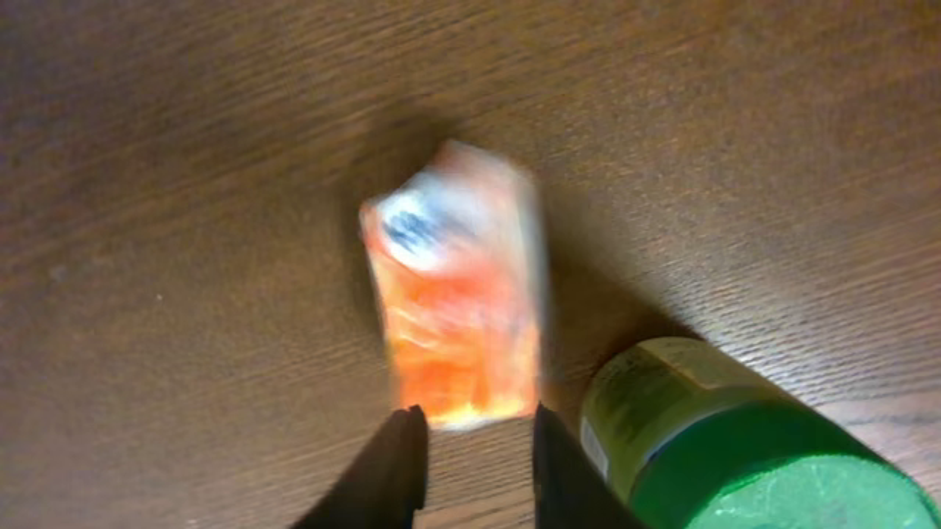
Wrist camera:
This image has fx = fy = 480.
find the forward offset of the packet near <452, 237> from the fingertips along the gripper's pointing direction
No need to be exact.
6 centimeters.

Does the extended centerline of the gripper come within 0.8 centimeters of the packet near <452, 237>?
Nope.

